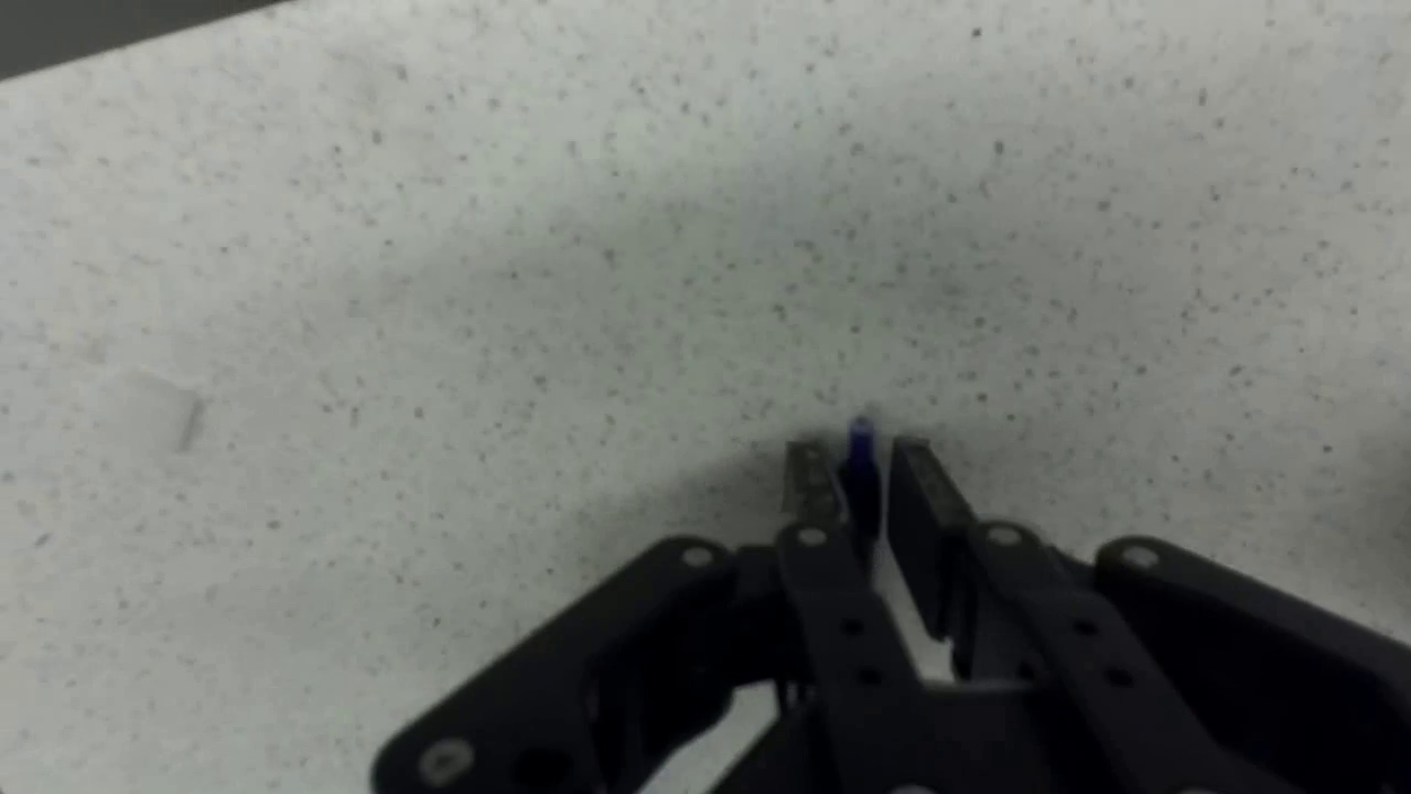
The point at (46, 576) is 0 centimetres above the work surface.
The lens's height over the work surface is 16 centimetres.
